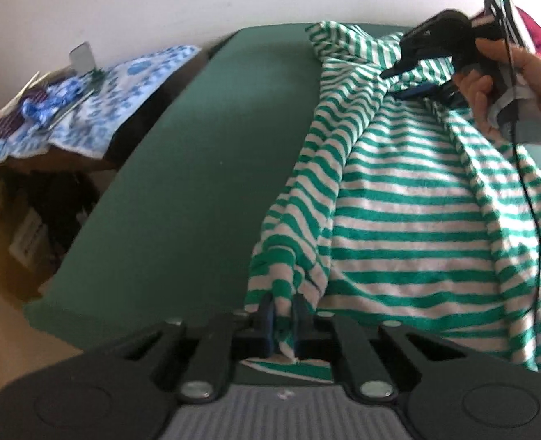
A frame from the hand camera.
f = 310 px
Q1. Along the viewing direction, how far away is the point at [84, 234]? Report lengths in mm. No need to be exact.
A1. Roughly 288 millimeters.

Q2. Please identify which of the point at [398, 162] and the point at [236, 107] is nearest the camera.
A2. The closer one is the point at [398, 162].

Q3. What is the true 3D distance from the point at [84, 234] to the point at [111, 195]? Report lengths in mm. No need to be exact.
A3. I'd say 57 millimeters.

Q4. Report the depth value at the point at [353, 354]. Report lengths in mm. No need to be exact.
A4. Approximately 71 millimeters.

Q5. Depth-wise, the point at [111, 195] or the point at [217, 255]: which comes first?
A5. The point at [217, 255] is closer.

Q6. Say the depth of the point at [456, 159]. Report lengths in mm. No need to be exact.
A6. 273 millimeters or so.

Q7. If I drew a straight line from the point at [217, 255] to the point at [456, 159], how long would it be? Report lengths in mm. No need to be exact.
A7. approx 253 millimeters

